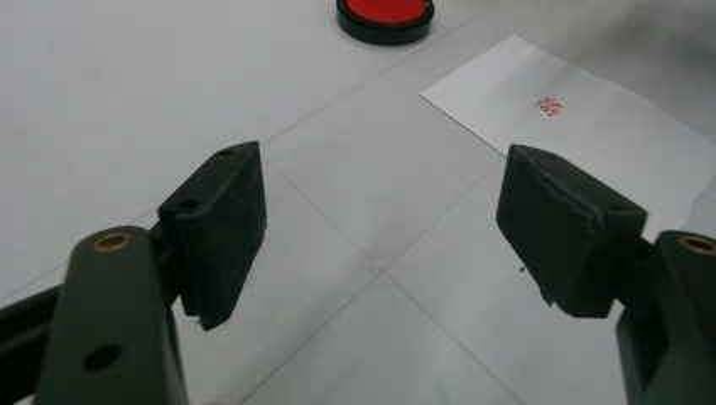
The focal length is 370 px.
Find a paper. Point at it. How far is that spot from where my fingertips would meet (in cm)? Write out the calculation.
Where the fingertips would meet: at (374, 186), depth: about 10.8 cm
Paper: at (517, 97), depth: about 22.6 cm
Ahead = object depth - fingertip depth = 22.6 - 10.8 = 11.8 cm
Right of the fingertips: about 9.4 cm
Down from the fingertips: about -6.1 cm
Straight-line distance = sqrt(ahead^2 + right^2 + down^2) = sqrt(11.8^2 + 9.4^2 + (-6.1)^2) = 16.3 cm
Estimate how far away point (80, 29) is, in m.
0.24
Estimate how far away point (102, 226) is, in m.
0.16
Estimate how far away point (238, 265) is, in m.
0.09
